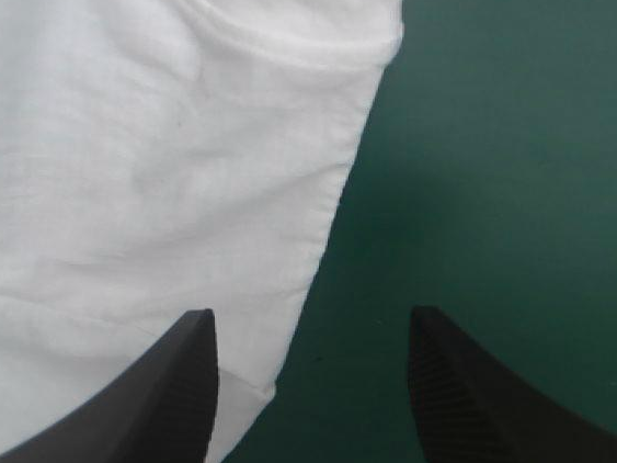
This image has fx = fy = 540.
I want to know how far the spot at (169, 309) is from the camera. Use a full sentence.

From where the picture was taken, the spot at (169, 309) is about 194mm away.

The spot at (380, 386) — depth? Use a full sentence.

In camera coordinates, the spot at (380, 386) has a depth of 200mm.

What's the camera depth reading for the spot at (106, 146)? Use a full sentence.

The distance between the lens and the spot at (106, 146) is 178mm.

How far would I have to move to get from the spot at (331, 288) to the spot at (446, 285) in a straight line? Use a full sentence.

Measured in 3D, the distance from the spot at (331, 288) to the spot at (446, 285) is 40mm.

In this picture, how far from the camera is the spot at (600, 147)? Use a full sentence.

The camera is separated from the spot at (600, 147) by 177mm.

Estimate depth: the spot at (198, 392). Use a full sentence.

The spot at (198, 392) has a depth from the camera of 106mm.

